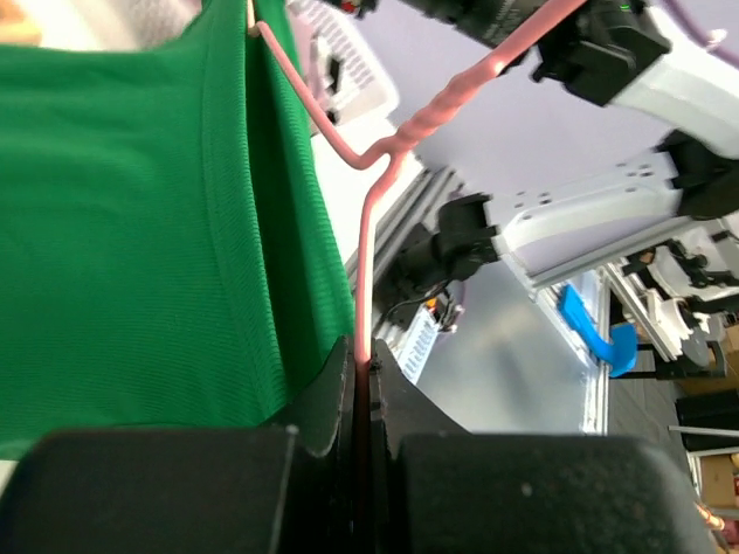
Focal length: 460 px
Q1. The spot at pixel 495,14 vs the spot at pixel 703,436, which is nearer the lens?
a: the spot at pixel 703,436
b: the spot at pixel 495,14
A1. b

Q2. Along the viewing direction, how far away is the spot at pixel 628,215?
a: 50.1 centimetres
b: 35.0 centimetres
A2. a

Q3. Give me the depth of the spot at pixel 488,410.
a: 66.2 centimetres
b: 177.2 centimetres
c: 108.3 centimetres
d: 290.1 centimetres
A3. a

Q4. distance from camera to the spot at pixel 677,199?
a: 171.7 centimetres
b: 47.0 centimetres
c: 89.8 centimetres
d: 24.6 centimetres
A4. b

Q5. How much distance separates the camera from the spot at pixel 657,433?
a: 437.0 centimetres
b: 288.1 centimetres
A5. b

Q6. Please report the distance between the lens and the spot at pixel 557,94.
a: 73.1 centimetres
b: 110.4 centimetres
c: 48.4 centimetres
A6. a

